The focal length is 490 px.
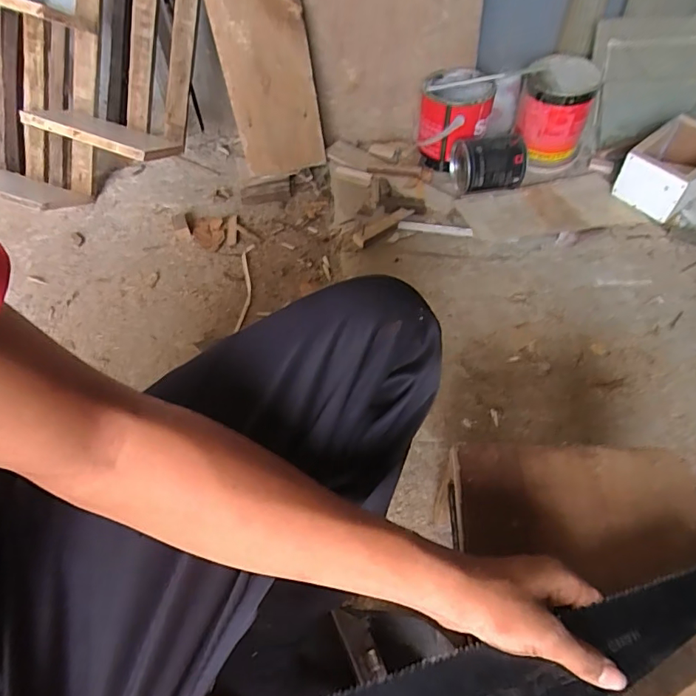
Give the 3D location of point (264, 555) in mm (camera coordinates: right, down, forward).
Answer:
(-51, 128, 301)

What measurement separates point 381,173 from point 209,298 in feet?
1.535

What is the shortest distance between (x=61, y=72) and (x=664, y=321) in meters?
1.276

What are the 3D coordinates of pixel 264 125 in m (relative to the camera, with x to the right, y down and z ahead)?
(-0.183, -0.486, 1.063)

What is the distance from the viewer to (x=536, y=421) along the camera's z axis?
0.725 meters

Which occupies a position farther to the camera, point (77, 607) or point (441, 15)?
point (441, 15)

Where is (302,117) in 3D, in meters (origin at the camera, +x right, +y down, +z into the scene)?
(-0.100, -0.507, 1.069)

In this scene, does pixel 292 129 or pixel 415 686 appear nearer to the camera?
pixel 415 686

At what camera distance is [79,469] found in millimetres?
258

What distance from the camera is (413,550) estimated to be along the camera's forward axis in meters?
0.324

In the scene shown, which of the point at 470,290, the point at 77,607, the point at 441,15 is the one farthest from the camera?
the point at 441,15

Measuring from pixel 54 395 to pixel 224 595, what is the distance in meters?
0.195

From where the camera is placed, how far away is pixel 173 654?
0.325 m

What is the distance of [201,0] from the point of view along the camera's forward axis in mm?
934

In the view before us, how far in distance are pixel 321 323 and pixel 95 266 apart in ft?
2.662

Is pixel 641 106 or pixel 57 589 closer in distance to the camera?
pixel 57 589

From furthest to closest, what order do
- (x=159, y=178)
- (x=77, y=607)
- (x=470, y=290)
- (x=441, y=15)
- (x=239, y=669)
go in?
1. (x=159, y=178)
2. (x=441, y=15)
3. (x=470, y=290)
4. (x=239, y=669)
5. (x=77, y=607)

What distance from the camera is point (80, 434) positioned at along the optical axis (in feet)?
0.802

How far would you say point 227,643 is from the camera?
33.7cm

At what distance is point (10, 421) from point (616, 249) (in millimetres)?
1000

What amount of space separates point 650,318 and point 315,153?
0.765 metres

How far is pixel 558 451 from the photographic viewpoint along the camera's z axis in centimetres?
46.8

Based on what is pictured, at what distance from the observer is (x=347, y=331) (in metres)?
0.368
